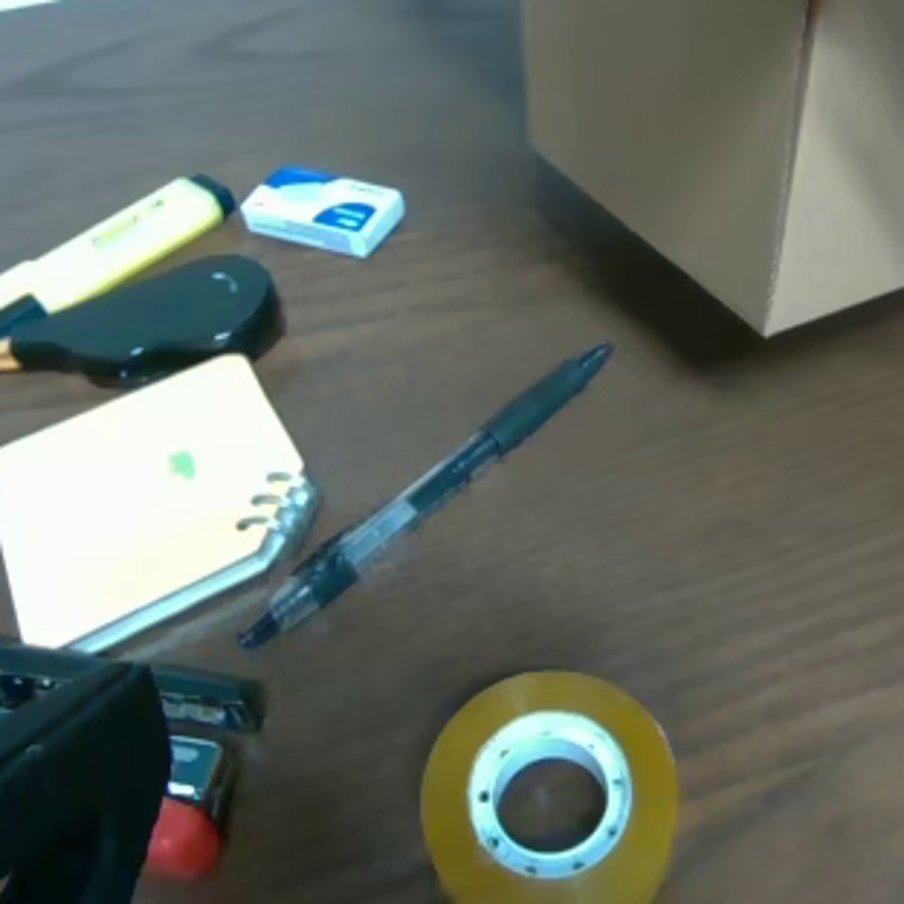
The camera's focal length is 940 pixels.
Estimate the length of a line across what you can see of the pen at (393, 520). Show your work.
True span ≈ 14.6 cm
Opposite edges: (240, 643), (611, 346)
Apparent span = sqrt((611 - 240)^2 + (643 - 346)^2) = 475 px
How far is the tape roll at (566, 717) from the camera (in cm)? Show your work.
True span ≈ 5.4 cm
Opposite edges: (424, 788), (676, 788)
Apparent span = 676 - 424 = 252 px
Depth = focal length * true span / apparent span = 940 * 5.4 / 252 = 20.1 cm
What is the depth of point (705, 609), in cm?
25.2
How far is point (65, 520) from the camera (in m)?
0.26
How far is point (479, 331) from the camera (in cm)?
32.8
